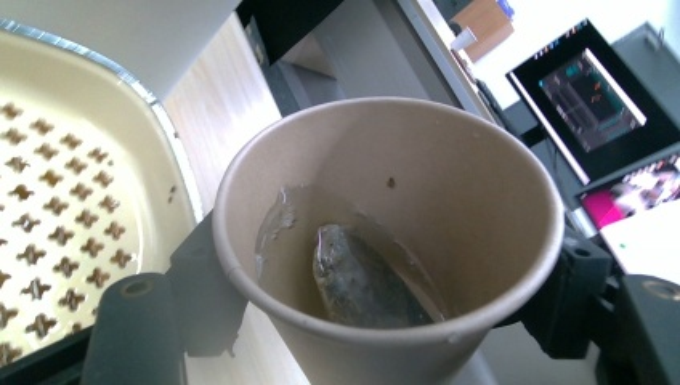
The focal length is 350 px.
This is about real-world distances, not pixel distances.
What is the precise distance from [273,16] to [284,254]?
1.635m

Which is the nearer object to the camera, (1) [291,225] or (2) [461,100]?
(1) [291,225]

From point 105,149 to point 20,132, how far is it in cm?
2.9

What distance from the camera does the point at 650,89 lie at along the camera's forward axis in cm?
135.1

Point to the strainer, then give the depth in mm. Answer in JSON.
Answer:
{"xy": [71, 201], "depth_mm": 140}

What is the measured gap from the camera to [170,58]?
0.243 metres

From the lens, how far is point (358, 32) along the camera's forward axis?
169.0cm

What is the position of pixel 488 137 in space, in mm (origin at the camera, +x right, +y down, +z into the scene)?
(37, -14, 86)

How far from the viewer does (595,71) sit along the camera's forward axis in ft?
4.736

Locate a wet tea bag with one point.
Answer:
(361,279)

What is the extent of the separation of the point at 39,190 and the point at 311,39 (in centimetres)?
198.2

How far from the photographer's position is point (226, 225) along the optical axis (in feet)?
0.225

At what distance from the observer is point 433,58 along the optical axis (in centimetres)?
145.5

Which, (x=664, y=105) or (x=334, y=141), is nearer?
(x=334, y=141)

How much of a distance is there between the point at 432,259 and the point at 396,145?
0.044 meters

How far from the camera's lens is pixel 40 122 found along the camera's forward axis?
147 millimetres

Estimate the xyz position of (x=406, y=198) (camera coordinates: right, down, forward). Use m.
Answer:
(0.023, 0.002, 0.119)

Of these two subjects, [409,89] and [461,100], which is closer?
[461,100]

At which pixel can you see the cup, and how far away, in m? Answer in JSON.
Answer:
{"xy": [385, 233], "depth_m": 0.129}

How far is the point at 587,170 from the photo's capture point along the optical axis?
147.5cm
